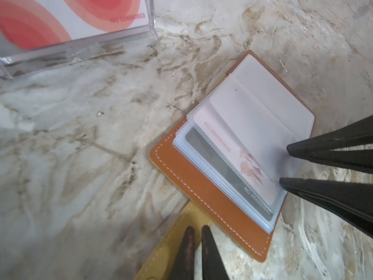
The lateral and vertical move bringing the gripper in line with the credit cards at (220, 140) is two centimetres right and four centimetres up.
